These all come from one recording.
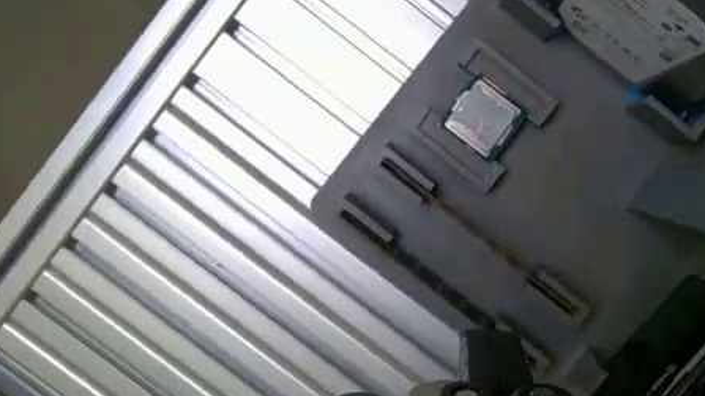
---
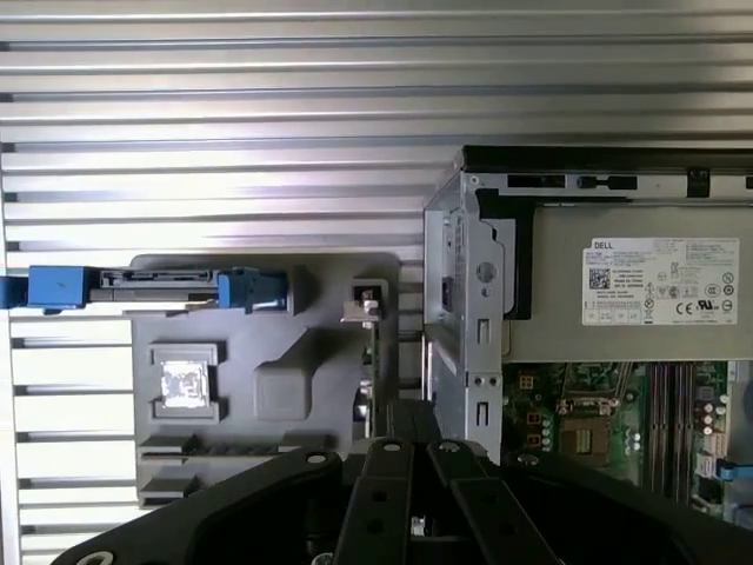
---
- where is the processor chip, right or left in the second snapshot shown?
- Left.
